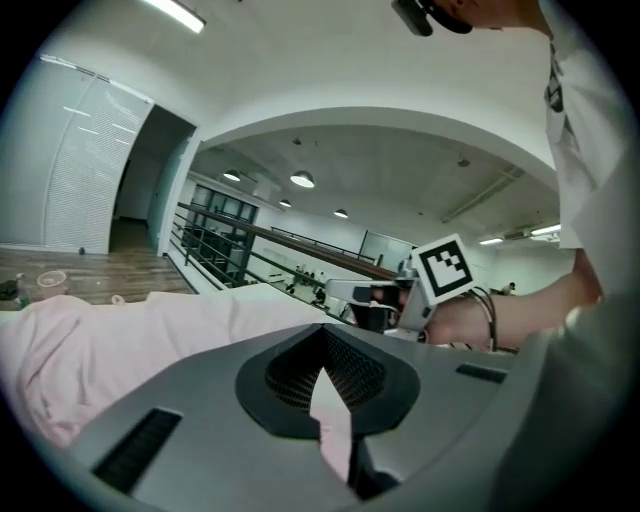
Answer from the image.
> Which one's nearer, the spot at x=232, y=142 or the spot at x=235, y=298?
spot at x=235, y=298
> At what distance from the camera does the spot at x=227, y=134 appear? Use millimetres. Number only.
1614
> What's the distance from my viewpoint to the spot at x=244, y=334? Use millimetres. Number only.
329
